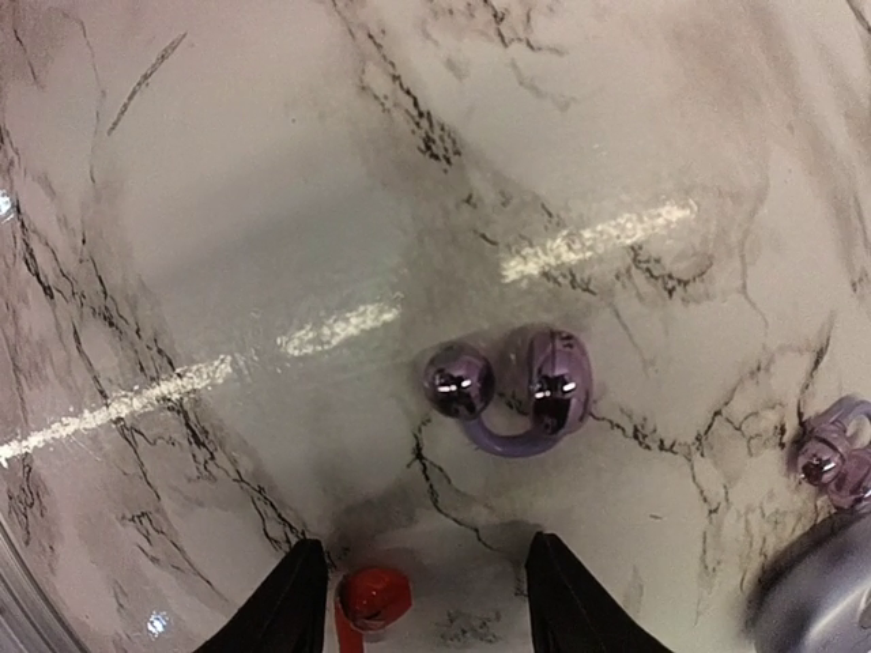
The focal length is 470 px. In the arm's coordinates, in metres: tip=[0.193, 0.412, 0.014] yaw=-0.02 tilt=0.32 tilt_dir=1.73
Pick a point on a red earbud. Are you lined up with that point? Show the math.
Red earbud: at (370, 599)
Going straight down, the gripper lands at: (430, 555)
Error right in the picture ≈ -0.012 m
Error up in the picture ≈ -0.008 m
Picture right, in the arm's axes = (cos(yaw), sin(yaw)) = (cos(-0.02), sin(-0.02)) = (1.000, -0.020)
Picture up, in the arm's axes = (-sin(yaw), cos(yaw)) = (0.020, 1.000)
Move = error right × picture right + error up × picture up = -0.012 × (1.000, -0.020) + (-0.008) × (0.020, 1.000) = (-0.012, -0.008) m
Goal = tip + move = (0.193, 0.412) + (-0.012, -0.008) = (0.181, 0.404) m
Distance to move = √((-0.012)² + (-0.008)²) = 0.014 m
Lined up (within 0.02 m)? 0.014 < 0.02, so yes
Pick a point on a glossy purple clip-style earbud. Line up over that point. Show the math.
Glossy purple clip-style earbud: at (557, 382)
Going straight down, the gripper lands at: (430, 555)
Error right in the picture ≈ 0.021 m
Error up in the picture ≈ 0.044 m
Picture right, in the arm's axes = (cos(yaw), sin(yaw)) = (cos(-0.02), sin(-0.02)) = (1.000, -0.020)
Picture up, in the arm's axes = (-sin(yaw), cos(yaw)) = (0.020, 1.000)
Move = error right × picture right + error up × picture up = 0.021 × (1.000, -0.020) + 0.044 × (0.020, 1.000) = (0.022, 0.044) m
Goal = tip + move = (0.193, 0.412) + (0.022, 0.044) = (0.215, 0.456) m
Distance to move = √(0.022² + 0.044²) = 0.049 m
Already lined up (within 0.02 m)? 0.049 ≥ 0.02, so no
